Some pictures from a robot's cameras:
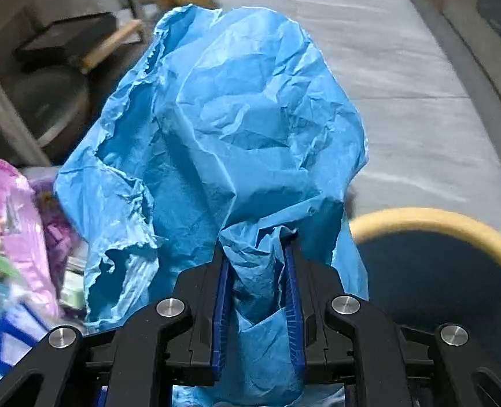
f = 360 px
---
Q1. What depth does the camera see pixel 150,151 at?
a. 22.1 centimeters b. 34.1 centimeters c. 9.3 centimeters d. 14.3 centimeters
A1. d

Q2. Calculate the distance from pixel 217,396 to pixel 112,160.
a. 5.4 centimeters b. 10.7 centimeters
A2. b

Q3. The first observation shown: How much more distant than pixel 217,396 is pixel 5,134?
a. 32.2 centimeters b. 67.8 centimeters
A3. a

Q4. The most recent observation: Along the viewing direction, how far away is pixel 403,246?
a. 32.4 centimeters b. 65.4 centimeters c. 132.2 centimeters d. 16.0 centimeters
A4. a

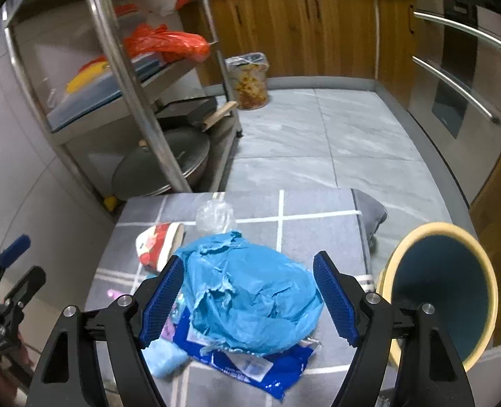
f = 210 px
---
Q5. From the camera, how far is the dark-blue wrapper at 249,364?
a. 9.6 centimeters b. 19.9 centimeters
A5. b

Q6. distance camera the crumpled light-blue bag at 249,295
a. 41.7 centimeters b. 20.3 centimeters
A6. b

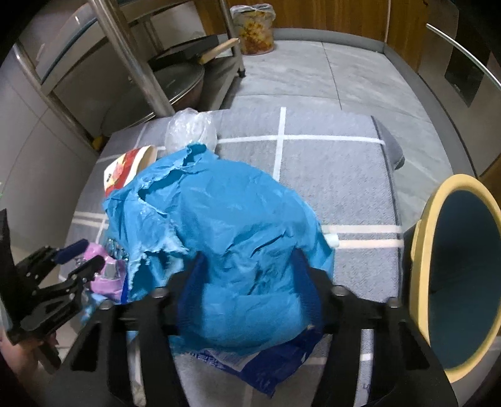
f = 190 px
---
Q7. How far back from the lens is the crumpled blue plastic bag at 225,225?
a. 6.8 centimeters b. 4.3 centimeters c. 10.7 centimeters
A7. c

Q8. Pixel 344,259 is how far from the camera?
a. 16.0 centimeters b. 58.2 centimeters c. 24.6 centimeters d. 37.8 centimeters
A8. a

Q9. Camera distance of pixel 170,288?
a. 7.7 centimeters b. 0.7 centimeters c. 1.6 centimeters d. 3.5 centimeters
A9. a

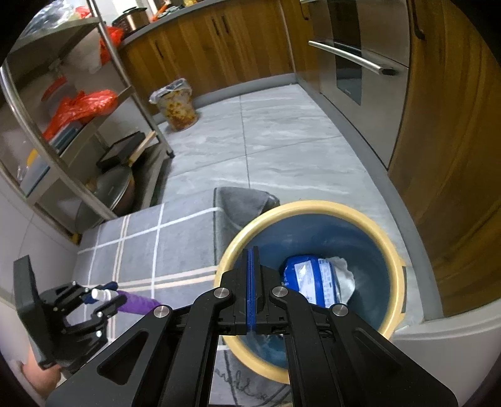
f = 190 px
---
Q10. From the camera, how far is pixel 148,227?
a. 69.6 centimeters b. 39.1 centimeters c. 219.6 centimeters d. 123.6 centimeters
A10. b

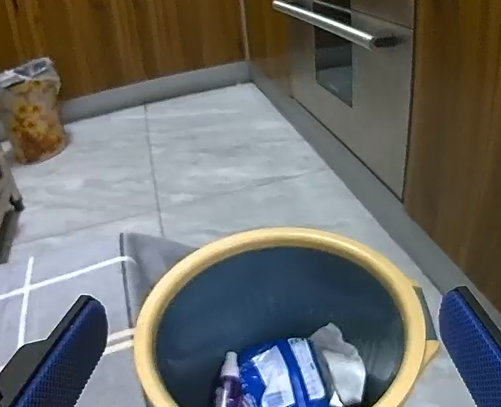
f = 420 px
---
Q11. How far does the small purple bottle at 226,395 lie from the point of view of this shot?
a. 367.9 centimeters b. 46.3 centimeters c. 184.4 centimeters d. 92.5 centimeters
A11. b

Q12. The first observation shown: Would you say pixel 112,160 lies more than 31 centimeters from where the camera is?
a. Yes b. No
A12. b

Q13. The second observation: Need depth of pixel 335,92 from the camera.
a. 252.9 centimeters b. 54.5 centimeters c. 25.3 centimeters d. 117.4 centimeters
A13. d

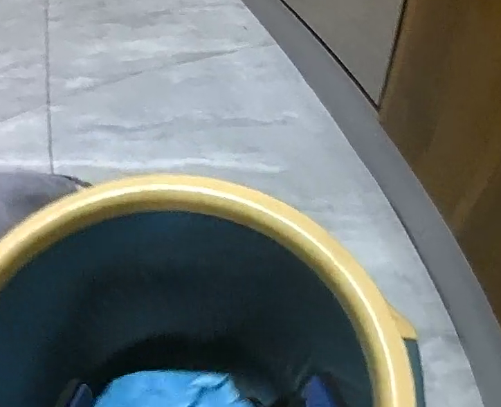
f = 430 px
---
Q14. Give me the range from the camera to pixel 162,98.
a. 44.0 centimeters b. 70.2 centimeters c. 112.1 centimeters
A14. b

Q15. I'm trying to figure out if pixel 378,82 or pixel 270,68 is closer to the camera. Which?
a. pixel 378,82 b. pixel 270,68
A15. a

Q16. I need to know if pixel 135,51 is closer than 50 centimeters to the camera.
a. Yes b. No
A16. b

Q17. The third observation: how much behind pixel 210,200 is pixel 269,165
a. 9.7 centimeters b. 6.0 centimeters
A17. a

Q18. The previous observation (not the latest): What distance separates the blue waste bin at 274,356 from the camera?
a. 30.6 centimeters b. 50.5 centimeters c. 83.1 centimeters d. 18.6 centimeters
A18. b

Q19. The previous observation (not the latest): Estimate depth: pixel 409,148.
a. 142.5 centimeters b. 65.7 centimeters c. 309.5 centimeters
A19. b

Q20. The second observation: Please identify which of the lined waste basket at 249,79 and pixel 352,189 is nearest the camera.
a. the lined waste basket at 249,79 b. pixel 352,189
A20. b

